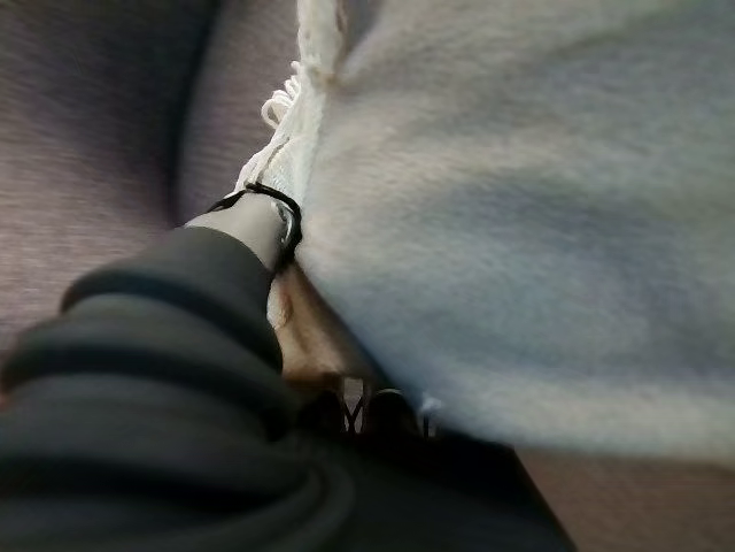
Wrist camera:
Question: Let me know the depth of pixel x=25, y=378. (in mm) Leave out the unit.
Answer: 43

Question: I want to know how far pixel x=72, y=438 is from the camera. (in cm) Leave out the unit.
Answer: 3.8

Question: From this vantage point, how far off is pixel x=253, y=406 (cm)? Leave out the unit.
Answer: 5.3

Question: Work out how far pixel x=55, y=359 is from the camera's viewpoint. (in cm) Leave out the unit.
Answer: 4.3

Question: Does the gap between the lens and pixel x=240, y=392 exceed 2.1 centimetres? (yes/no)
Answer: Yes

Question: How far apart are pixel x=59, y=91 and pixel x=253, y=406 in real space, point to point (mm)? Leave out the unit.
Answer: 685

